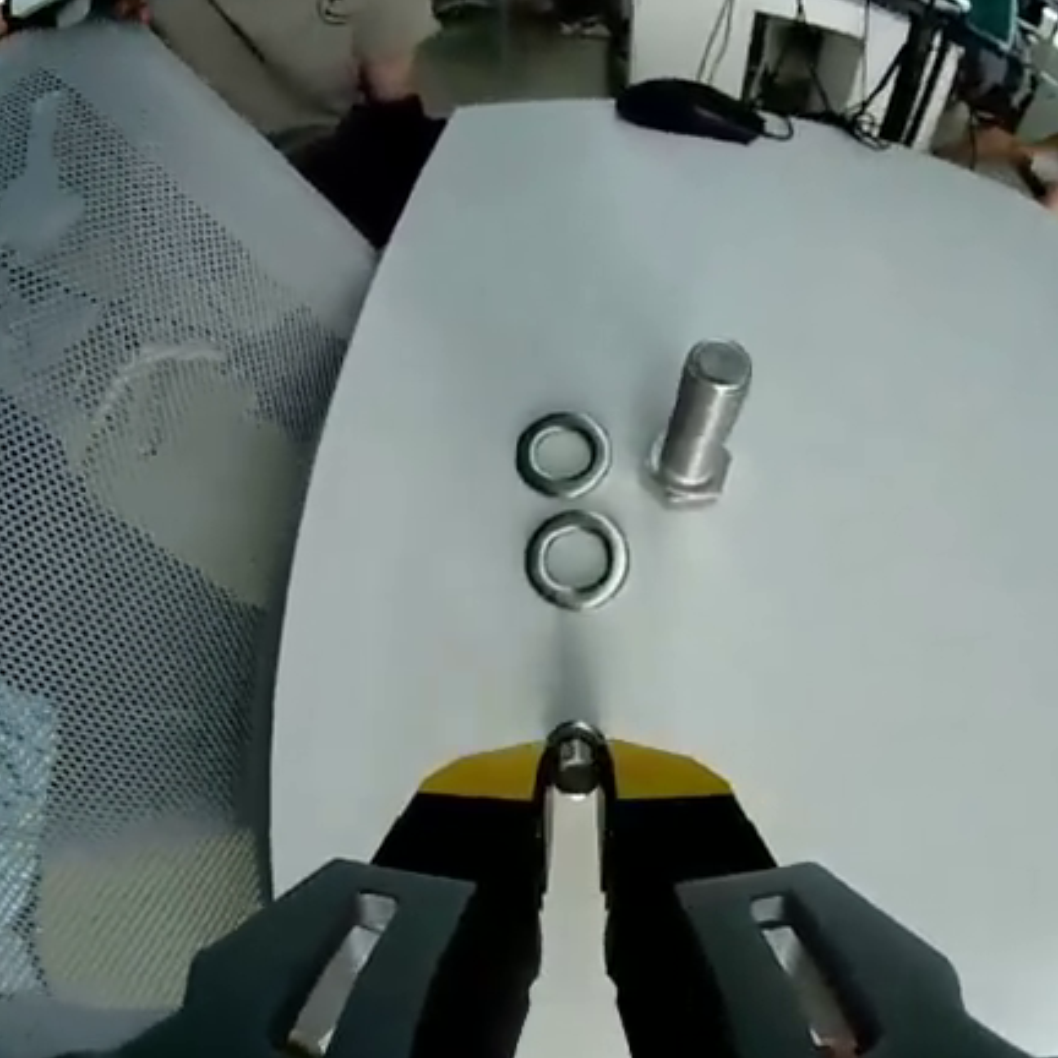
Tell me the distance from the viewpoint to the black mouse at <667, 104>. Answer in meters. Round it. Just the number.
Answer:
0.28
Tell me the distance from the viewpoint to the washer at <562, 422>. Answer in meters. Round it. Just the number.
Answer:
0.20
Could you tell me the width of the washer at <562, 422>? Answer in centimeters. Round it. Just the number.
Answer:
4
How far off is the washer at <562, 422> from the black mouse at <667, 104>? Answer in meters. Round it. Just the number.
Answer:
0.29
